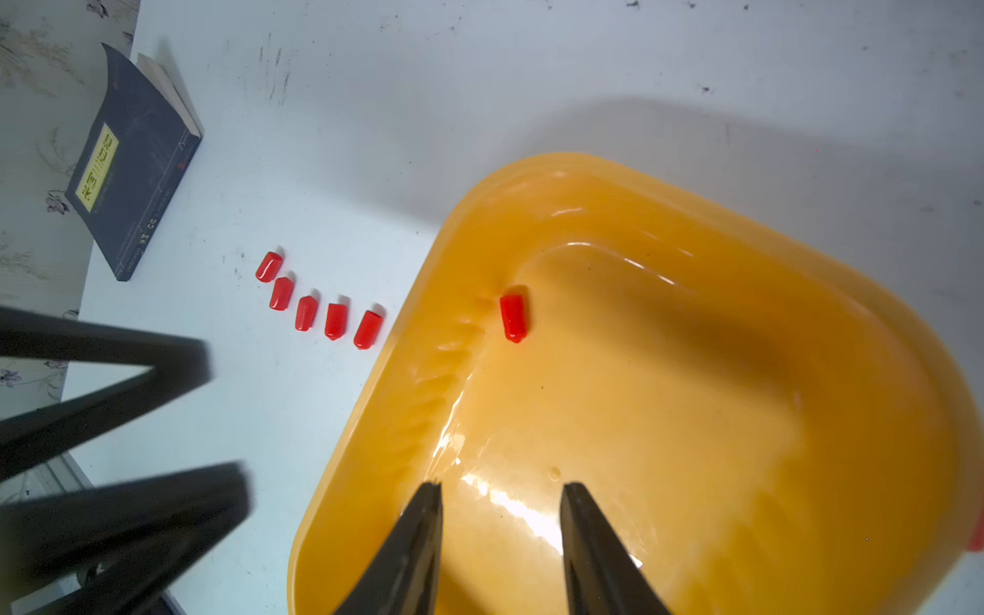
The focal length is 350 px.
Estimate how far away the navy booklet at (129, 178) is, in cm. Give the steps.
Actual span ≈ 19.7 cm
Edges: (108, 262), (158, 65)
Apparent span = √((158 − 108)² + (262 − 65)²) = 203 px
Distance = focal length × actual span ÷ apparent span = 350 × 19.7 ÷ 203 = 34.0 cm
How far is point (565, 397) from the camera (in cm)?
17.6
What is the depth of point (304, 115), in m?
0.27
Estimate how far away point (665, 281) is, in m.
0.16
